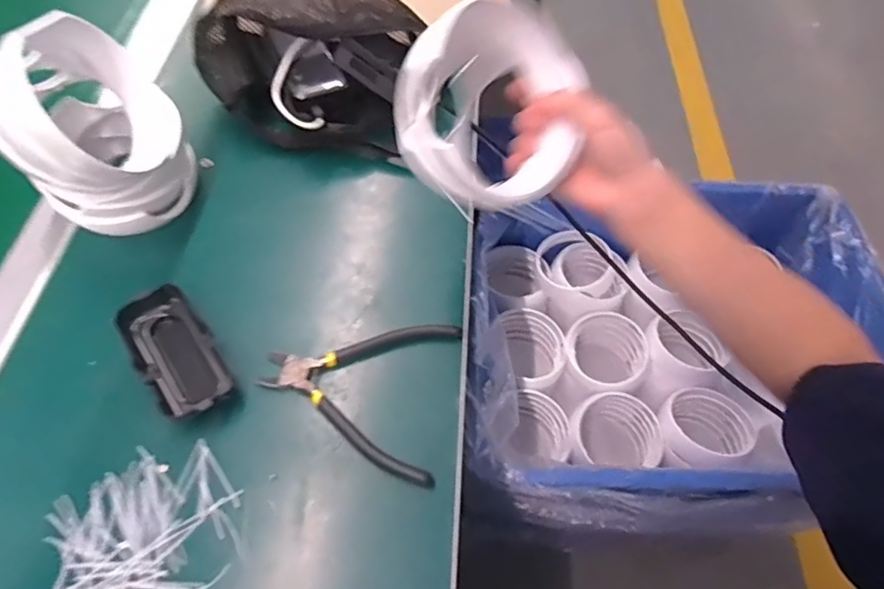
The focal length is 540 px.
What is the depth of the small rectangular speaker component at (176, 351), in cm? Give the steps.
Opposite edges: (145, 294), (207, 410)
Real size across the line of sight ≈ 9.7 cm
Size in the image = √((207 - 145)² + (410 - 294)²) = 132 px
Distance from the camera = focal length · real size / size in the image = 540 · 9.7 / 132 = 39.7 cm
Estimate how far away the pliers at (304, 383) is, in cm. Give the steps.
Opposite edges: (257, 383), (461, 328)
Real size across the line of sight ≈ 15.6 cm
Size in the image = √((461 - 257)² + (383 - 328)²) = 211 px
Distance from the camera = focal length · real size / size in the image = 540 · 15.6 / 211 = 39.9 cm
